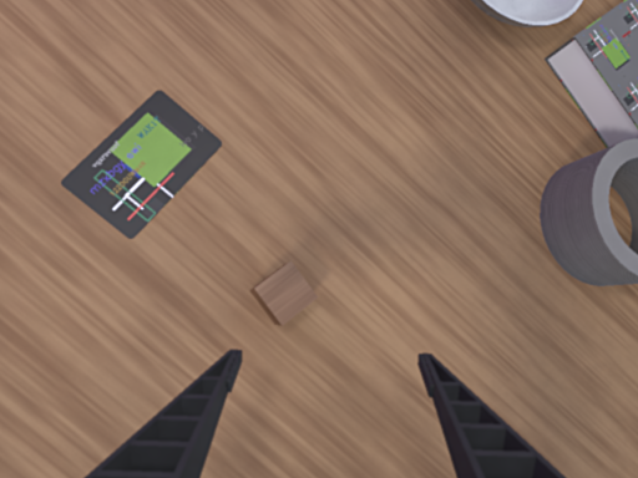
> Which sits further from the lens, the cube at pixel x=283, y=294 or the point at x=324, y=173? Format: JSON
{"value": "point at x=324, y=173"}
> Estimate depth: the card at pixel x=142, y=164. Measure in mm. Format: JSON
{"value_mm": 271}
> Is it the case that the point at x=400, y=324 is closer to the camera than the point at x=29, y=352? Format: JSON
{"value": false}
